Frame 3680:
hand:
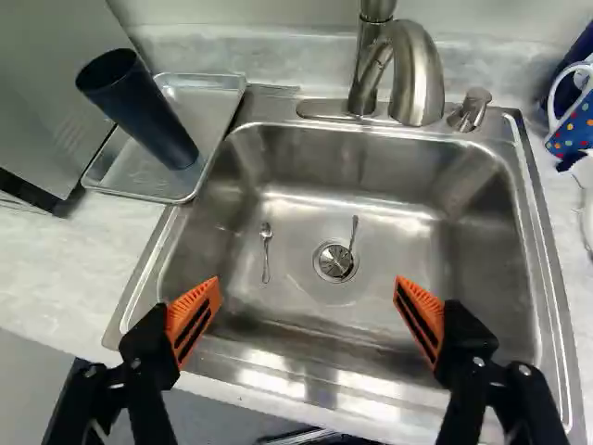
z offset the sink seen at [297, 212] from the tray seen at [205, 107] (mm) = 117
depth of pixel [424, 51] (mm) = 202
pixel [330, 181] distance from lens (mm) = 570
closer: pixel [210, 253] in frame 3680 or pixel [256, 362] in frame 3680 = pixel [256, 362] in frame 3680
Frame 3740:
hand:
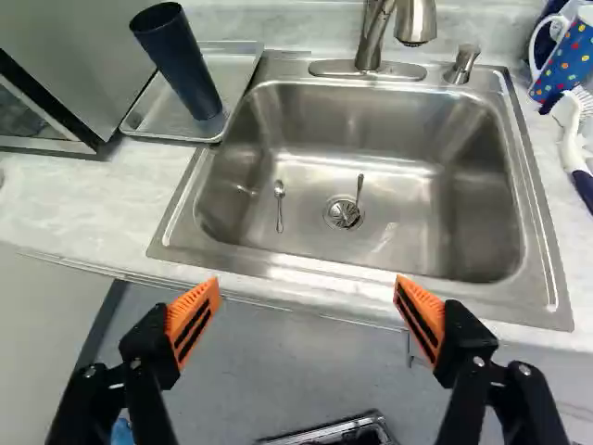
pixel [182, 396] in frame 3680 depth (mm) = 1030
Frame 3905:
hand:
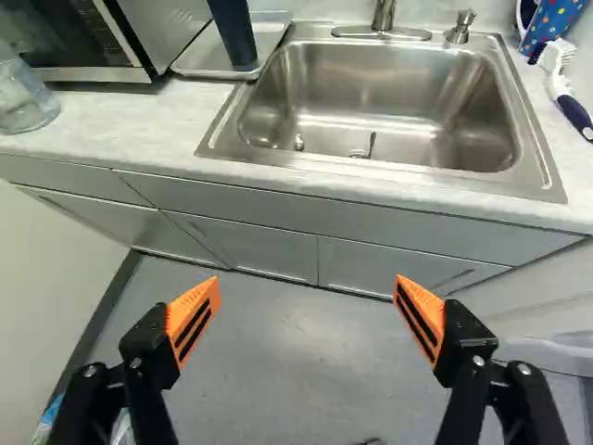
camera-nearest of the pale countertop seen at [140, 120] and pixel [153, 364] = pixel [153, 364]
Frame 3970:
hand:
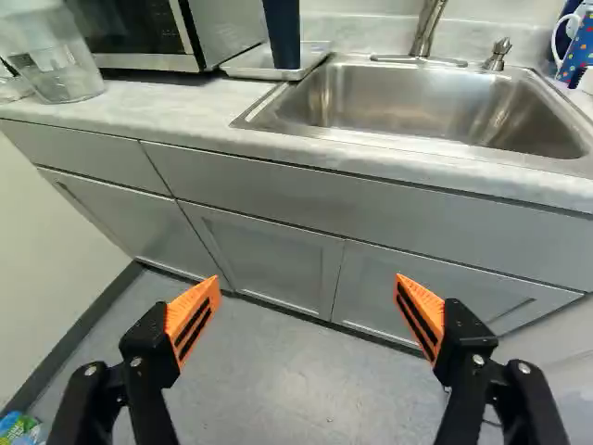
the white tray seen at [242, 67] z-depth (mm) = 562
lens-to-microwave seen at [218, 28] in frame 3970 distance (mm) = 529
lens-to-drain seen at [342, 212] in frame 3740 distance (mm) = 617
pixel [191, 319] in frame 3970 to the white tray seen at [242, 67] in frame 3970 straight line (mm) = 643
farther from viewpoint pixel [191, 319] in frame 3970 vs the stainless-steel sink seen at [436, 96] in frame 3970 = stainless-steel sink seen at [436, 96] in frame 3970
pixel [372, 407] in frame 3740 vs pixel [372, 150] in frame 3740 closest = pixel [372, 150] in frame 3740
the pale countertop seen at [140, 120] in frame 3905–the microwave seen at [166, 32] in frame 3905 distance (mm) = 217
